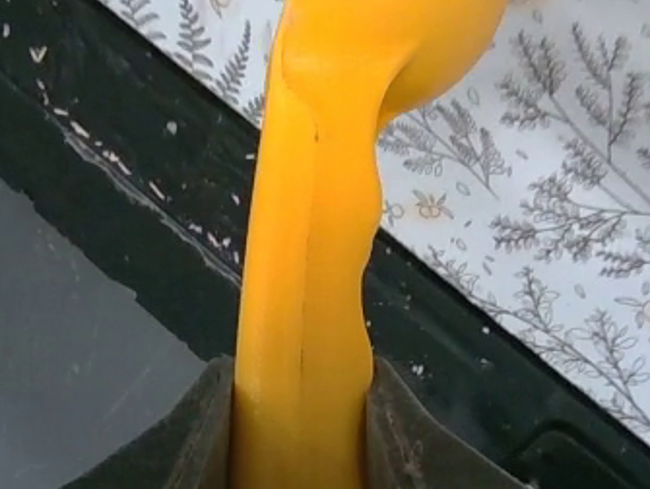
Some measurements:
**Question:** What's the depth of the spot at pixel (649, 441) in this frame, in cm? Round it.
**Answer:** Roughly 30 centimeters

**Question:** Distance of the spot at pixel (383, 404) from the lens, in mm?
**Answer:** Roughly 114 millimeters

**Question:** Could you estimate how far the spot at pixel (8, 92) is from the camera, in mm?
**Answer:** Roughly 407 millimeters

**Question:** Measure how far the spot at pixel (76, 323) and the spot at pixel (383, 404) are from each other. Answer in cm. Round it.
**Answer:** Roughly 36 centimeters

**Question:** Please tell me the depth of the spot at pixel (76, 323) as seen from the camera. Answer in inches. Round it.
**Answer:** Roughly 17 inches

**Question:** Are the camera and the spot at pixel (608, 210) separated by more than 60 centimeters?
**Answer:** No

